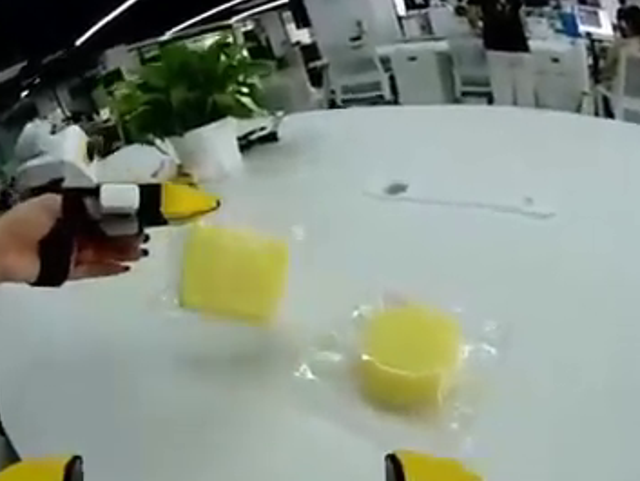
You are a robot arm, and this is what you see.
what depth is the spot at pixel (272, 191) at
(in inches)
27.6 in
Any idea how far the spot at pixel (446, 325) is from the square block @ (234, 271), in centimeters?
17.4 cm
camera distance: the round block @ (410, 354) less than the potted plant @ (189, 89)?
Yes
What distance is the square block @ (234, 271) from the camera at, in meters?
0.301 m
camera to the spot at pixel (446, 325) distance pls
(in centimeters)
28.4 cm
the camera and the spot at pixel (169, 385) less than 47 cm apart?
Yes
